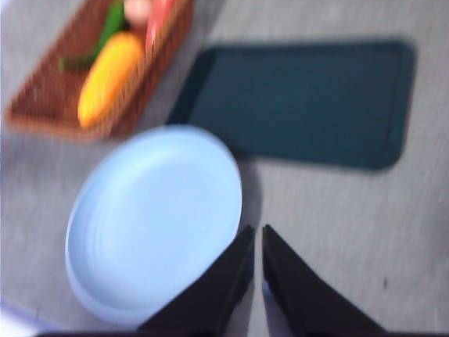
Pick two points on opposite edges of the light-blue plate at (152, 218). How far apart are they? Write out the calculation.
Real size ≈ 20.1 cm
Edge pixels: (75, 294), (224, 145)
Apparent size = √((224 - 75)² + (294 - 145)²) = 211 px
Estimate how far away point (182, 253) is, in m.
0.345
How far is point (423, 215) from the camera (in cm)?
28.9
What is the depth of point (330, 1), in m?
0.442
